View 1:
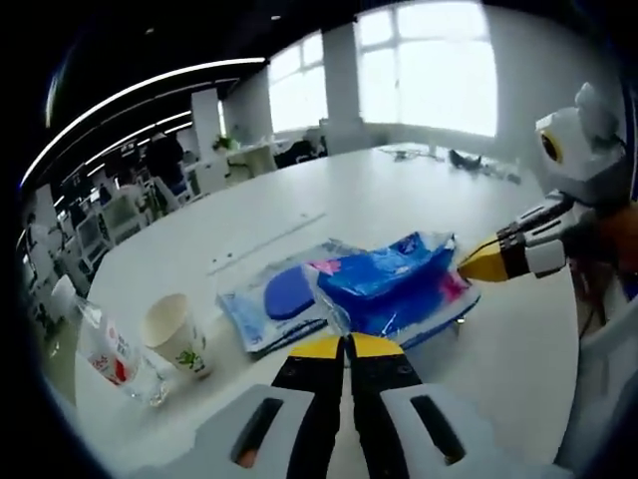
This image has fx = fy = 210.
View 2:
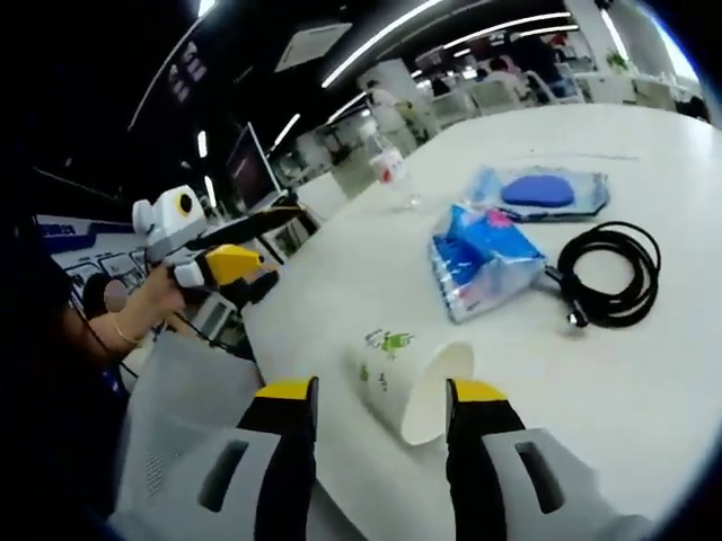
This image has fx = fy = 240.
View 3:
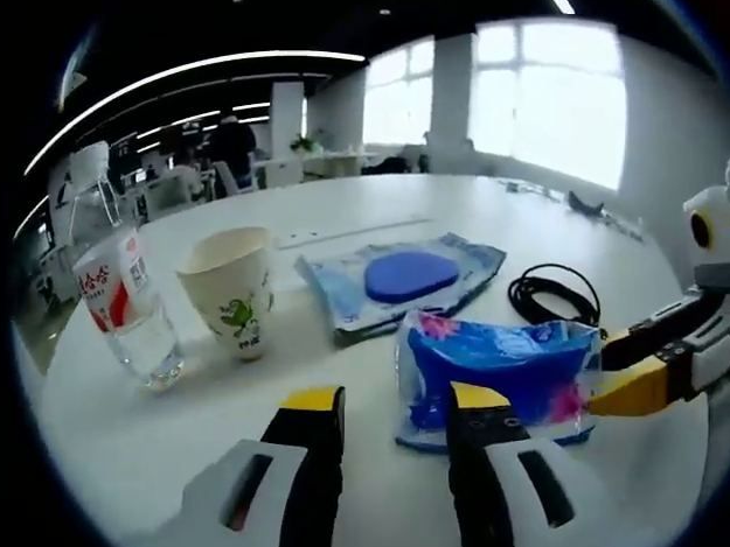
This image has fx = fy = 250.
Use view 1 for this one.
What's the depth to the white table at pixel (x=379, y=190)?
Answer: About 61.4 centimetres from the camera.
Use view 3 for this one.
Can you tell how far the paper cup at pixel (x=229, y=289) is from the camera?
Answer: Estimated at 13.2 centimetres.
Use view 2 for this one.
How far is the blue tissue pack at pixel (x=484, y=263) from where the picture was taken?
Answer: It's about 18.6 centimetres away.
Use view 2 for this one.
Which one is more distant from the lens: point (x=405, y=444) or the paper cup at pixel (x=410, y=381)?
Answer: Point (x=405, y=444), by depth.
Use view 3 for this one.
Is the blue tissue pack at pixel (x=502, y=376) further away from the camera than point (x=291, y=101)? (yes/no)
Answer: No.
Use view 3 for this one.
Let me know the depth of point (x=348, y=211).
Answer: Approximately 49.0 centimetres.
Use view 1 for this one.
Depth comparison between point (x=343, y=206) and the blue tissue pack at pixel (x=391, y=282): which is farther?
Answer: Point (x=343, y=206) is farther.
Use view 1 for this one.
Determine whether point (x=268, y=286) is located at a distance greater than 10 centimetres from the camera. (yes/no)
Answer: Yes.
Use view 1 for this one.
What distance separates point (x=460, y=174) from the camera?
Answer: It's roughly 77.8 centimetres from the lens.
